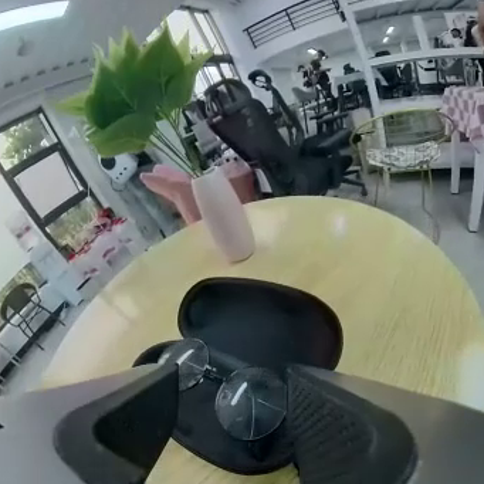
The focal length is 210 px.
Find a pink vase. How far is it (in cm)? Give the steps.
Pixel: (220, 207)
Edges: (203, 176), (246, 256)
Span in the image = √((246 - 203)² + (256 - 176)²) = 91 px
Actual span ≈ 11.9 cm
Distance = focal length · actual span / span in the image = 210 · 11.9 / 91 = 27.5 cm
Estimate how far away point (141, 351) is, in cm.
24.8
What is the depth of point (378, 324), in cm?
15.2
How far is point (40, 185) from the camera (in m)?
2.384
